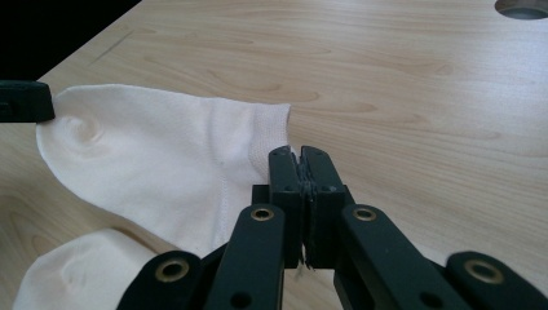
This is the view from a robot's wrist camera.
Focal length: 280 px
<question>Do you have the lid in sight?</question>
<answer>no</answer>
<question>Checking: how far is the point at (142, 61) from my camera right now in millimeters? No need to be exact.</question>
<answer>368mm</answer>
